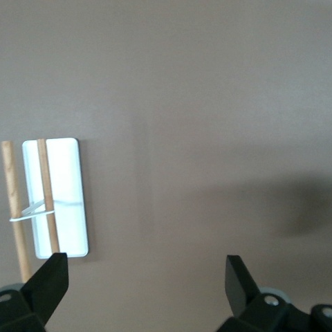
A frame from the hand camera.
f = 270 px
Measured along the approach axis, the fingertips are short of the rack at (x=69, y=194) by 37 centimeters.
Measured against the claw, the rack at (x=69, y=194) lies left.
